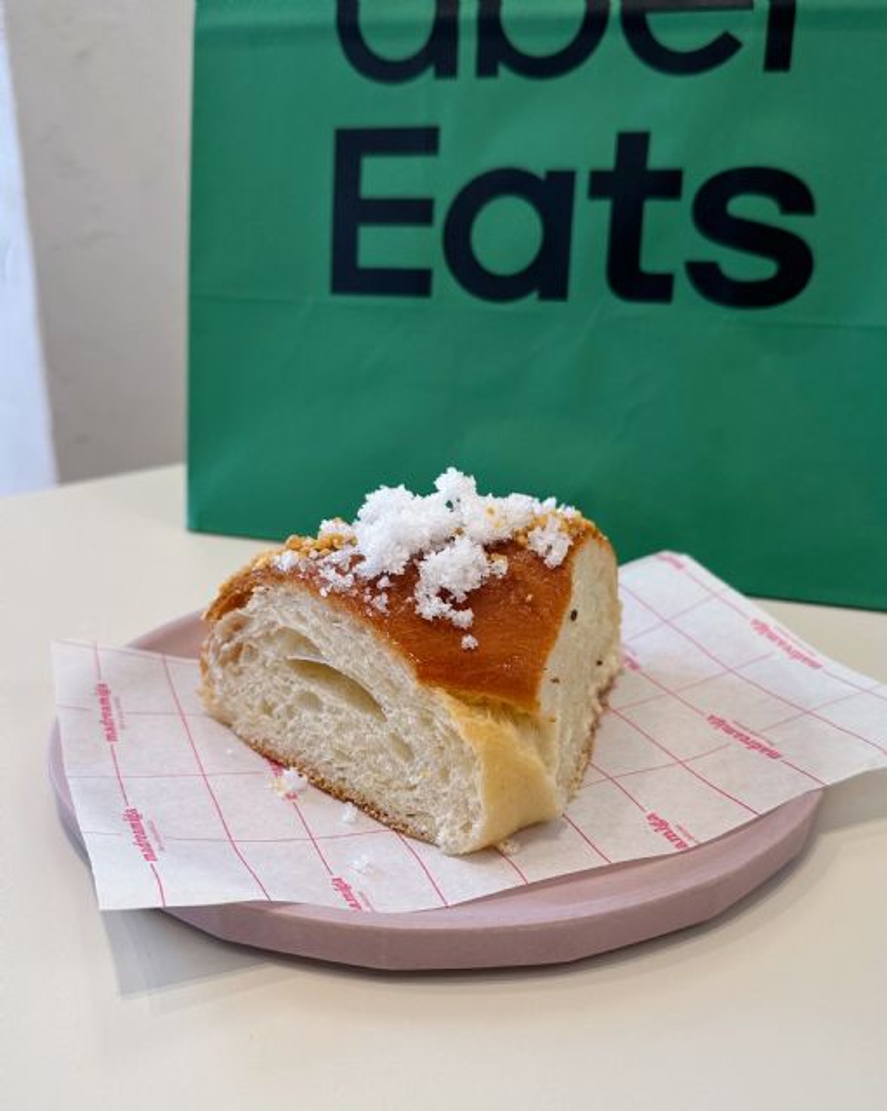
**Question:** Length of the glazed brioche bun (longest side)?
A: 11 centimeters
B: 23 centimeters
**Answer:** A

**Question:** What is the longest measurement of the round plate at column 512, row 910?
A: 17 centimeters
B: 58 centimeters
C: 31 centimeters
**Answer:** A

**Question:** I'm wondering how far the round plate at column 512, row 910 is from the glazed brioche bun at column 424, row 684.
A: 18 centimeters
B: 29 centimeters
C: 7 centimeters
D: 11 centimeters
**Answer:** C

